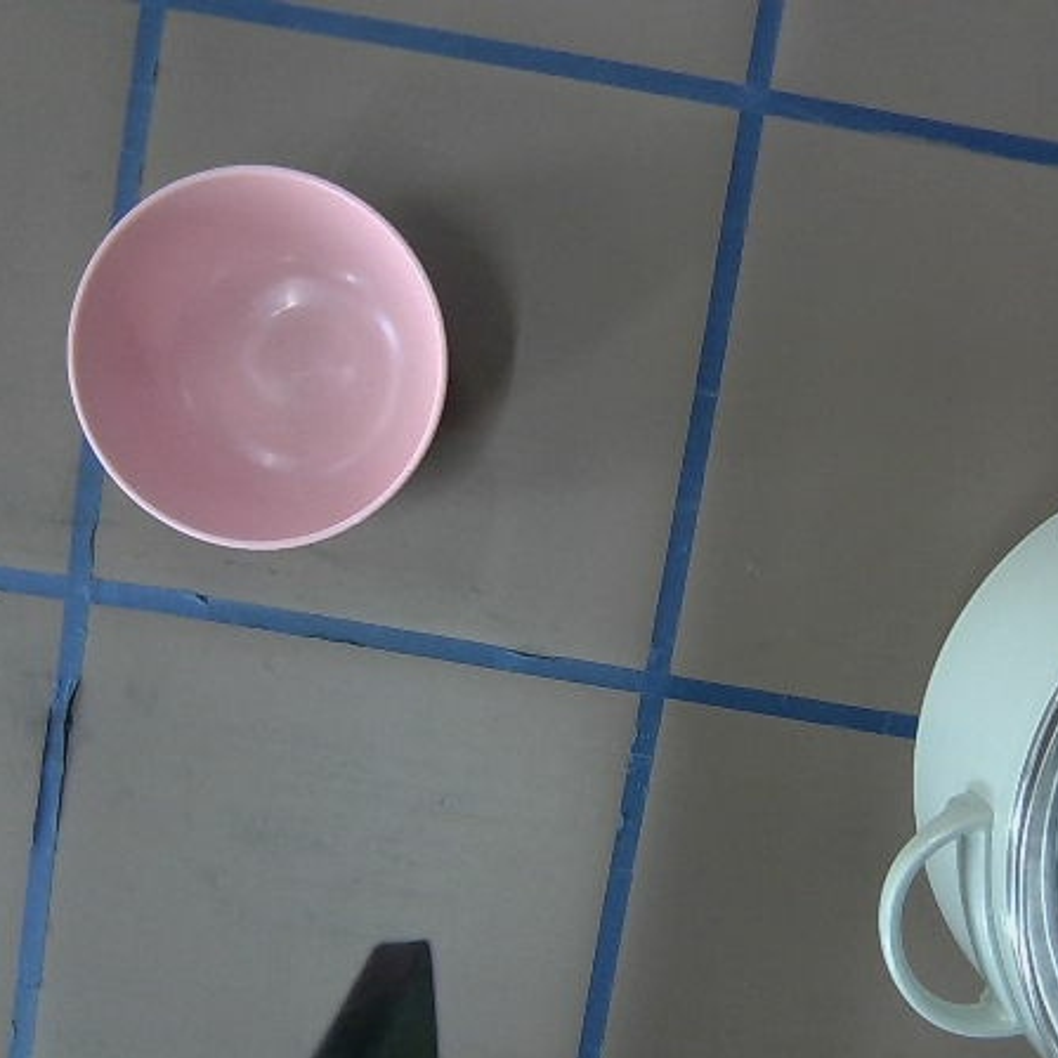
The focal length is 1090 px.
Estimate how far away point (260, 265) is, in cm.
42.1
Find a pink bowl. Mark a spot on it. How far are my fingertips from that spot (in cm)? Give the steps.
Where the fingertips would meet: pixel (759, 962), depth ~ 16.0 cm
Pink bowl: pixel (260, 353), depth ~ 43.2 cm
Ahead = object depth - fingertip depth = 43.2 - 16.0 = 27.2 cm
Right of the fingertips ~ -17.7 cm
Down from the fingertips ~ -14.2 cm
Distance = sqrt(ahead**2 + right**2 + down**2) = sqrt(27.2**2 + (-17.7)**2 + (-14.2)**2) = 35.4 cm
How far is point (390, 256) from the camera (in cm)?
39.3
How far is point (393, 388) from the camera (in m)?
0.431
